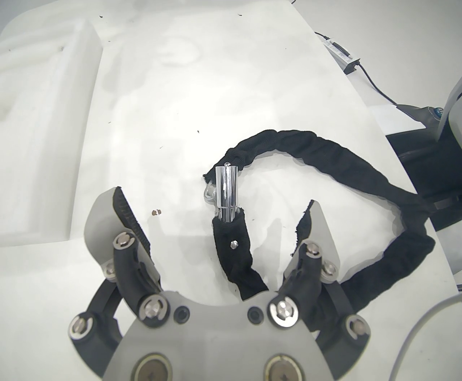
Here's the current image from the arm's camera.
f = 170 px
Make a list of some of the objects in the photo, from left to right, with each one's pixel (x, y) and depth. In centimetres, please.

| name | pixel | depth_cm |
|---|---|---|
| white power adapter | [347, 61] | 103.0 |
| black chain bike lock | [403, 255] | 14.4 |

